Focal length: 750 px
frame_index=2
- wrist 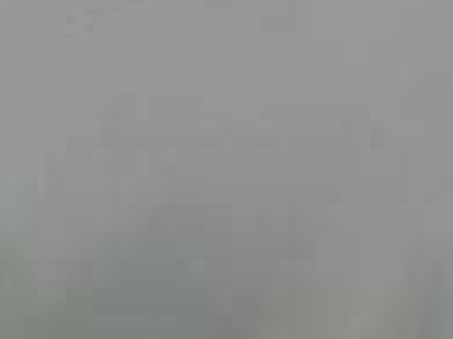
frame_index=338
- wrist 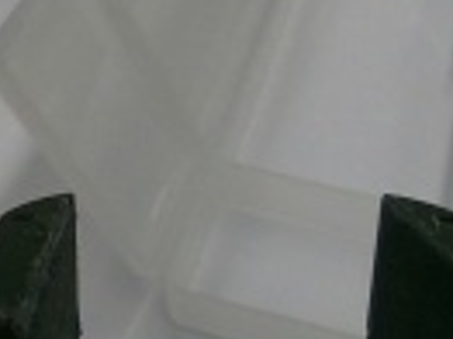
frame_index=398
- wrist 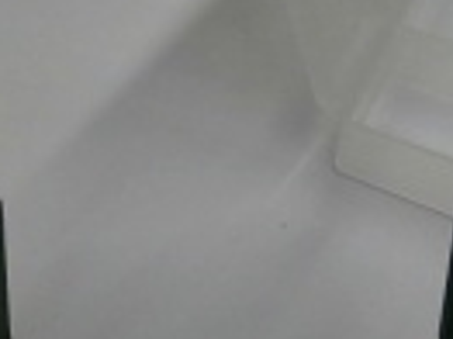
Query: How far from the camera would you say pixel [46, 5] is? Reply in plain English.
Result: It's roughly 0.244 m from the lens.
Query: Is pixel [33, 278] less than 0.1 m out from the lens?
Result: No
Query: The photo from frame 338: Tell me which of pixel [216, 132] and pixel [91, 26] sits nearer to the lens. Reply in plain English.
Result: Pixel [91, 26], it seems.
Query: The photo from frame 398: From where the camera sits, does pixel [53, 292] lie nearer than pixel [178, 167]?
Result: Yes
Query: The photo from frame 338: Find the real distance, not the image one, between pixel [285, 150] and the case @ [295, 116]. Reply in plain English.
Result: My estimate is 0.016 m.
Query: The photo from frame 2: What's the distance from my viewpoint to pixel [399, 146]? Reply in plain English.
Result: I'd say 0.183 m.
